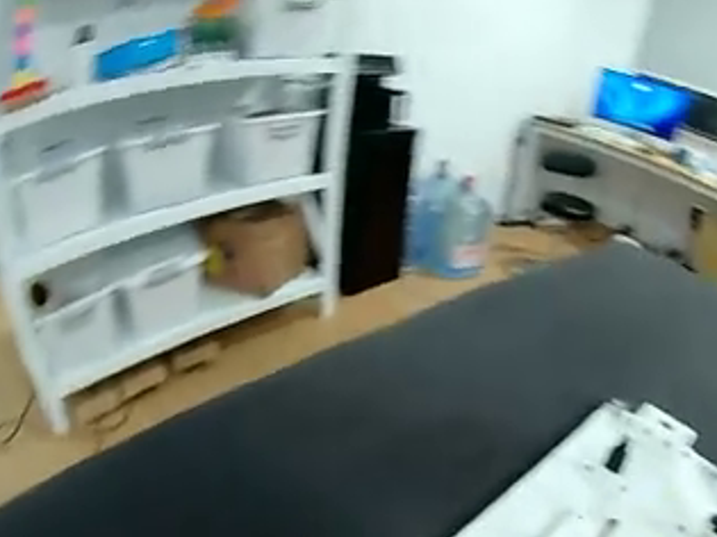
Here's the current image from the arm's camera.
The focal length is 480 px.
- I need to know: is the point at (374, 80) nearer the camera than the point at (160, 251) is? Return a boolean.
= False
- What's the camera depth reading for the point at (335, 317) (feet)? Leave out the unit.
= 6.0
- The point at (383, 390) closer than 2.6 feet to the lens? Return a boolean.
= True
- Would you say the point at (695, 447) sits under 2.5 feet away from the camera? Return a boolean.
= True
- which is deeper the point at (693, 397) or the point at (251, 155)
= point at (251, 155)
